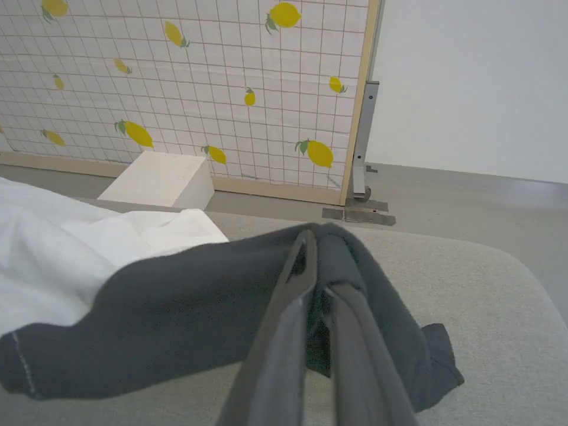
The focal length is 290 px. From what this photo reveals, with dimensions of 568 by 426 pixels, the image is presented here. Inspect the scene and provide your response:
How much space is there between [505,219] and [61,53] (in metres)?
1.489

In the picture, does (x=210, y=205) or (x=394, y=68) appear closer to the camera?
(x=394, y=68)

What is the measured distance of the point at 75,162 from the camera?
1.146m

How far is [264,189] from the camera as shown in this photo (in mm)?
1047

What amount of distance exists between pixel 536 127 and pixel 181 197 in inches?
44.66

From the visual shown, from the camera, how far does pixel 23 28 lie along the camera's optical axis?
812 mm

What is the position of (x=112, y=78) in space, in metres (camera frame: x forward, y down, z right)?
(0.868, -0.389, -0.493)

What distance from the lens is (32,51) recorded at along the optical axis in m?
0.857

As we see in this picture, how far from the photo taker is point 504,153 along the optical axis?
944 millimetres

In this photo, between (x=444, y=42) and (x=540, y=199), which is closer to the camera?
(x=444, y=42)

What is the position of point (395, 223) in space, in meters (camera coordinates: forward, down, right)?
(0.951, 0.035, 0.375)

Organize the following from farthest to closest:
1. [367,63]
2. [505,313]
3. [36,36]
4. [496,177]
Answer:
[496,177]
[36,36]
[367,63]
[505,313]

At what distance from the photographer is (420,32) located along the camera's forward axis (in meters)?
0.770

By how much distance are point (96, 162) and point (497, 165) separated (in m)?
1.463

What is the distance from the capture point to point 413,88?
871 mm

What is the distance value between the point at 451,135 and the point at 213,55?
78.3 cm

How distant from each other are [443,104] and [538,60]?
0.875ft

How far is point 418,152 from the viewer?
1.014 metres

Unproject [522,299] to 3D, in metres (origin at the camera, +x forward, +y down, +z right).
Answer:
(0.363, 0.117, 0.321)

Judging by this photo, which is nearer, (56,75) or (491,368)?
(491,368)

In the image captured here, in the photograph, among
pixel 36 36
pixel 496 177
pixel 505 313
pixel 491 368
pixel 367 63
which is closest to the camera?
pixel 491 368

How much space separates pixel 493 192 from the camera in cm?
106.4

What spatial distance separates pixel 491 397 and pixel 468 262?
18.6cm
